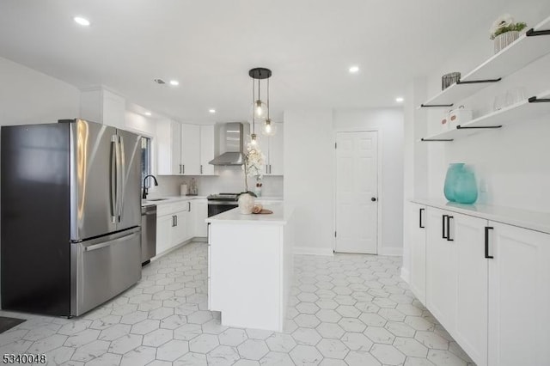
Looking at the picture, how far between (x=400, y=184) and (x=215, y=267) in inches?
131

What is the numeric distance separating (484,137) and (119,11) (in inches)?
114

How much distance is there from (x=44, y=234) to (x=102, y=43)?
180 centimetres

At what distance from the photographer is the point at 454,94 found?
212cm

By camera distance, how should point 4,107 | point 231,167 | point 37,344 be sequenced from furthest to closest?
point 231,167
point 4,107
point 37,344

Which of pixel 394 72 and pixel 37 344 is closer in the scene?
pixel 37 344

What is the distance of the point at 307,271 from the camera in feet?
11.3

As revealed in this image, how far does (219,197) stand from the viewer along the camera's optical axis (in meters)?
4.88

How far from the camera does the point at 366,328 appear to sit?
211cm

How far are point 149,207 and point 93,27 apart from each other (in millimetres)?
2426

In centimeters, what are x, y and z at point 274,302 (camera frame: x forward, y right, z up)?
(208, 0, -100)

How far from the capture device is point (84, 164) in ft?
7.52

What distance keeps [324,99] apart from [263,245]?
8.29ft

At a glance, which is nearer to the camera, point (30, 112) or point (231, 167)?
point (30, 112)

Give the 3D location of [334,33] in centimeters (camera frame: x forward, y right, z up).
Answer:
(201, 48, 121)

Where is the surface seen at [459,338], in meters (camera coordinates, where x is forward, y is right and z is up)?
(1.64, 1.22, -1.02)

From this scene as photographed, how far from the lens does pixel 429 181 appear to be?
2867 millimetres

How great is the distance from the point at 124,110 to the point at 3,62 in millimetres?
1224

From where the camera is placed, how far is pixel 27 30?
6.46 ft

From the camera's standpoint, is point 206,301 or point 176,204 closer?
point 206,301

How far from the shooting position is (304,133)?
4.27 metres

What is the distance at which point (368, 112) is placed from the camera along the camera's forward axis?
4.22 metres

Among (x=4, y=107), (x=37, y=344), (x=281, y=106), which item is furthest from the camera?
(x=281, y=106)
